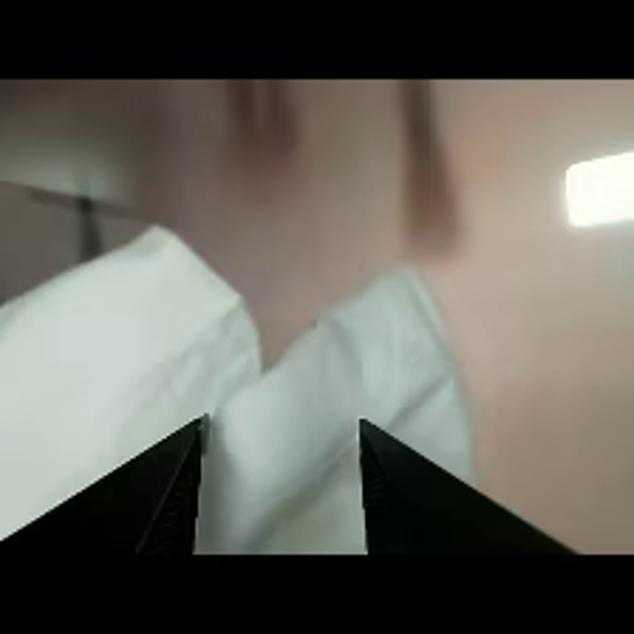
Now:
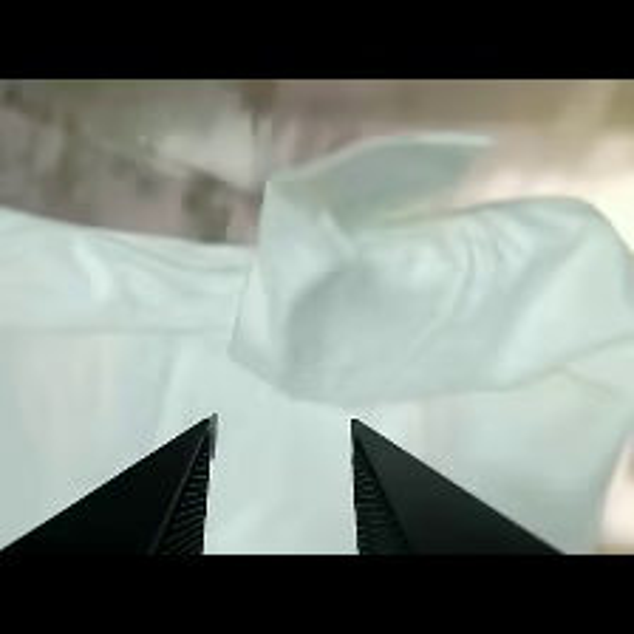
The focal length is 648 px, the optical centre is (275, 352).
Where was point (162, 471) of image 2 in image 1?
on the gripper
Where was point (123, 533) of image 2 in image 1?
on the gripper
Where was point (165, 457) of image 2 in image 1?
on the gripper
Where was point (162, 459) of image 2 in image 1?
on the gripper
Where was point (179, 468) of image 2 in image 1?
on the gripper
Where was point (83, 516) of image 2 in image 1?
on the gripper
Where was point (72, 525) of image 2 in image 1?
on the gripper
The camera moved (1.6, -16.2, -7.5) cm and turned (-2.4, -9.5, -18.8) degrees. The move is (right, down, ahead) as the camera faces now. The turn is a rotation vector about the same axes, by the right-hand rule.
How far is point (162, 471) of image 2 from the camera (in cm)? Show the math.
Match in image 1: it moves with the camera, so can't triangulate
Depth by eye ≈ 16.3 cm
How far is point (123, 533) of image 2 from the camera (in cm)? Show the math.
Match in image 1: it moves with the camera, so can't triangulate
Depth by eye ≈ 13.6 cm
